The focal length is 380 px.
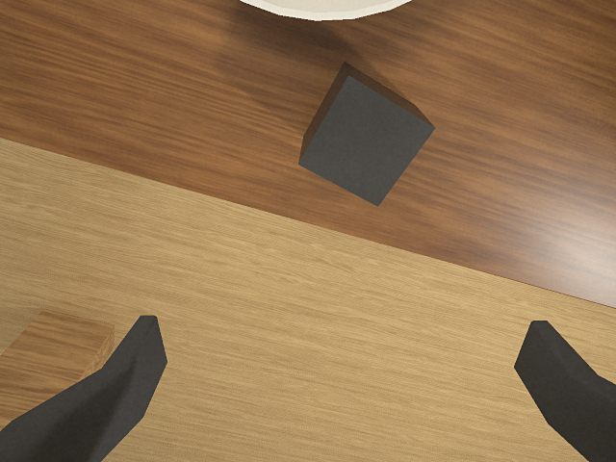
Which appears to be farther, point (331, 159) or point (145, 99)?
point (145, 99)

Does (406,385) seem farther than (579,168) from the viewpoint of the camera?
Yes

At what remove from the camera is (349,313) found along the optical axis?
1388 mm

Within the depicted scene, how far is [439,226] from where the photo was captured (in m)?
0.268

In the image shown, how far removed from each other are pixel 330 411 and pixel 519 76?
1.736m

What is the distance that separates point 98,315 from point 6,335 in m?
0.443

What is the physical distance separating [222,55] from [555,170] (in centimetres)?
22.0

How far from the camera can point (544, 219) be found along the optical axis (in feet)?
0.857

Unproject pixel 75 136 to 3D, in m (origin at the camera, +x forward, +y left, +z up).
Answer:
(0.245, 0.152, 0.062)

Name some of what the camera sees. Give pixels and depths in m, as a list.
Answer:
- block [363, 136]: 0.187 m

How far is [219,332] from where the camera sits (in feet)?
4.824

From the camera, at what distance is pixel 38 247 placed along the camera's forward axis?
4.257ft

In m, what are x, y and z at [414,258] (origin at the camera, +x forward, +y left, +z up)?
(1.250, -0.353, -0.091)

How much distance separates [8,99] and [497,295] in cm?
140.5

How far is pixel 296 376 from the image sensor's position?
1.586 m

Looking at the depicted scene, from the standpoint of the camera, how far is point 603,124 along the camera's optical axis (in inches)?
8.92

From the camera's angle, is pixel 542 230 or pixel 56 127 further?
pixel 542 230

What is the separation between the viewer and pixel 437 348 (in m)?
1.463
